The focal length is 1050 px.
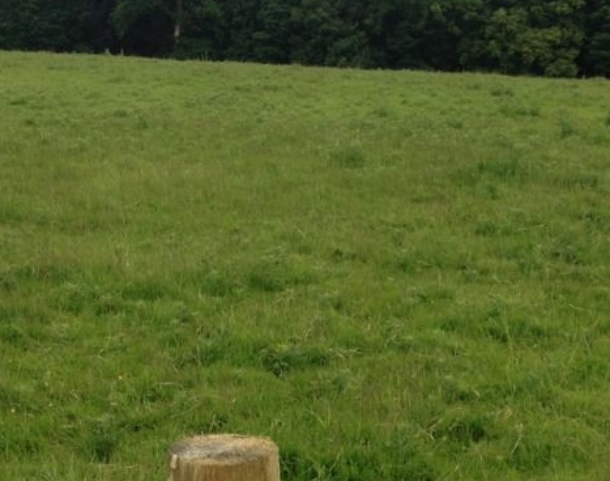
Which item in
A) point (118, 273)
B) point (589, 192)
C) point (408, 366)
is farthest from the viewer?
point (589, 192)

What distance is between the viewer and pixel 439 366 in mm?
7933

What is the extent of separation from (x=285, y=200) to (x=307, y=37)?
211 feet

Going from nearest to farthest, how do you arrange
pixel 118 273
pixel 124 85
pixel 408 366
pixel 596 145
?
pixel 408 366, pixel 118 273, pixel 596 145, pixel 124 85

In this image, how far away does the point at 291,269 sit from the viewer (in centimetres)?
1061

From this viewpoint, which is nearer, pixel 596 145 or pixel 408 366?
pixel 408 366

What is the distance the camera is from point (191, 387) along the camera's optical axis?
7.45 metres

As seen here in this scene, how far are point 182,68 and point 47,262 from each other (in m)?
24.8

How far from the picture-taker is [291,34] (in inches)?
3061

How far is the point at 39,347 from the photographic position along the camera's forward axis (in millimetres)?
8426

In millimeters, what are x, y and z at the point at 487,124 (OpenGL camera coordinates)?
(3642, 2293, -21069)

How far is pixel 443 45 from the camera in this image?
71049 mm

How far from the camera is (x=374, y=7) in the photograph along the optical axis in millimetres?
73541

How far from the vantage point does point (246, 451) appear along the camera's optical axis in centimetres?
243

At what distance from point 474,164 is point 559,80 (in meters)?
15.8

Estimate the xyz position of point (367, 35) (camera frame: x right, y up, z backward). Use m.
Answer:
(4.36, 14.15, -73.94)

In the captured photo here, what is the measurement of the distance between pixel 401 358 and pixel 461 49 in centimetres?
6326

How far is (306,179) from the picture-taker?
1551 centimetres

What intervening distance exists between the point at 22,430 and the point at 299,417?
1765mm

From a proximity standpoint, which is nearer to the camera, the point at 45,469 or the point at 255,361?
the point at 45,469

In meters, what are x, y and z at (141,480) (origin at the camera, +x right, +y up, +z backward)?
(-0.93, -1.36, -5.92)

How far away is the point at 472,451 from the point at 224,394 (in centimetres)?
184
